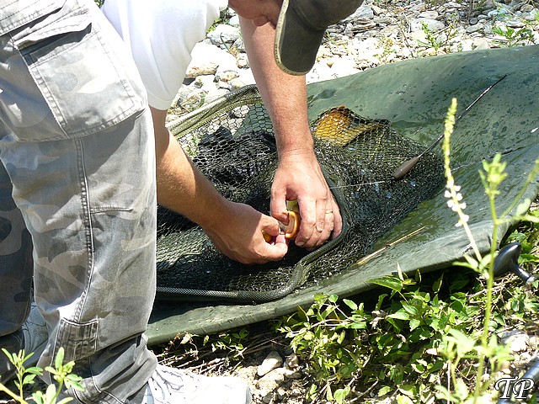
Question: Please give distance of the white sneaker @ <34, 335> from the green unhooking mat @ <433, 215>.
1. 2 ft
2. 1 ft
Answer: 1

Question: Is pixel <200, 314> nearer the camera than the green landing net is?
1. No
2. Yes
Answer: 2

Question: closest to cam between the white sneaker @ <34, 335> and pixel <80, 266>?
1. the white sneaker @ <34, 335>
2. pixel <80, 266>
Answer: 2

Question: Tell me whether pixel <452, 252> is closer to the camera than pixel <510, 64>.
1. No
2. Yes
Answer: 2

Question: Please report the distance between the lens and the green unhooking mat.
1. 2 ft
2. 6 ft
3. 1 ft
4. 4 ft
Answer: 2

